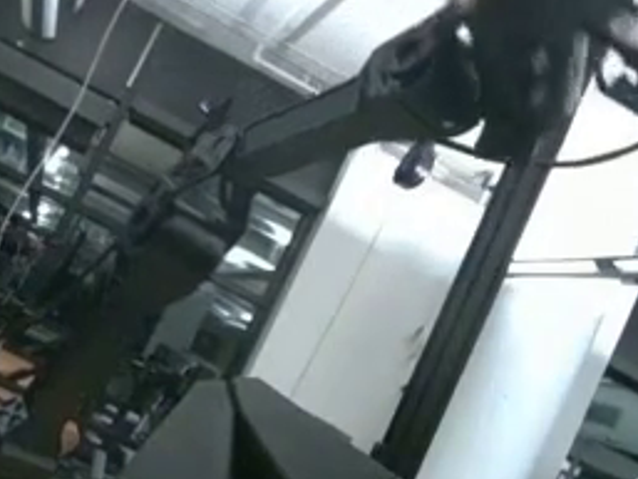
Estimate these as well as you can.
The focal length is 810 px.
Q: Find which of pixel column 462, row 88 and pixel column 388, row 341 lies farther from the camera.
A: Looks like pixel column 388, row 341.
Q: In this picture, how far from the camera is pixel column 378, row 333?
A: Roughly 16.9 ft from the viewpoint.
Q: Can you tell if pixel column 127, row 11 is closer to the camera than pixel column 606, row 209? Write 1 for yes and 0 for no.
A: 0
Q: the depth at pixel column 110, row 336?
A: Roughly 2.2 ft from the viewpoint.
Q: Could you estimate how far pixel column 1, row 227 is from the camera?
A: Estimated at 14.8 ft.
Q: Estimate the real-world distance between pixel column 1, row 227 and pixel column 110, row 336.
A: About 13.8 ft.
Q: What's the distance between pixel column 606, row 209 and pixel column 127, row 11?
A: approx 10.0 ft
